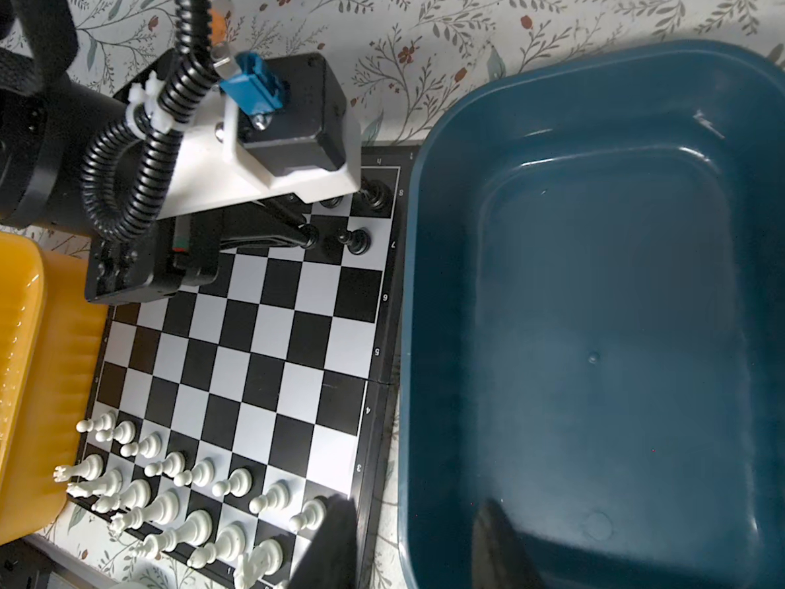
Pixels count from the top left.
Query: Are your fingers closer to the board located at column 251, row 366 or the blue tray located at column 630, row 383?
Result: the blue tray
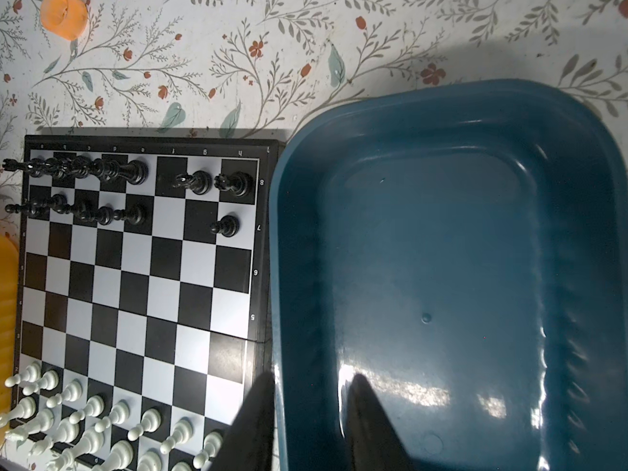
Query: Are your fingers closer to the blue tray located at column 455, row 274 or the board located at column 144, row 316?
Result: the blue tray
